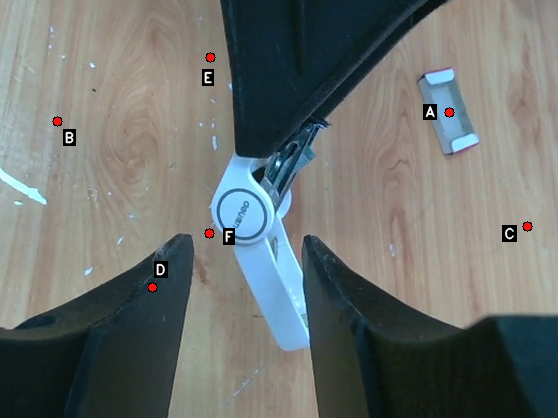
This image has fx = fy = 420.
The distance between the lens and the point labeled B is 20.5cm.
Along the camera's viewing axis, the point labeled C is 40.4cm out.
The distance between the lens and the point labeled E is 25.6cm.
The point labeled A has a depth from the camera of 35.6cm.
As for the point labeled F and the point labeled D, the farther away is the point labeled F.
